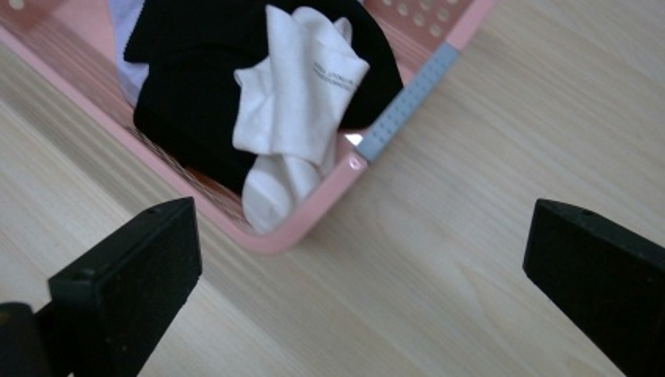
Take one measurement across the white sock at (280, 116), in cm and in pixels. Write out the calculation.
Physical size ≈ 6.5 cm
Opposite edges: (240, 102), (334, 136)
Apparent size = sqrt((334 - 240)^2 + (136 - 102)^2) = 100 px
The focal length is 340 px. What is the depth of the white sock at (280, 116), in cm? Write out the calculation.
Distance = focal length * physical size / apparent size = 340 * 6.5 / 100 = 22.1 cm
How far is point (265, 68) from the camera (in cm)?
23.1
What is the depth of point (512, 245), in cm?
23.1
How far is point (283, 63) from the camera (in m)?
0.207
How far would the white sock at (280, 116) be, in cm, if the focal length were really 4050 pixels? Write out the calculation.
Distance = focal length * physical size / apparent size = 4050 * 6.5 / 100 = 263.2 cm
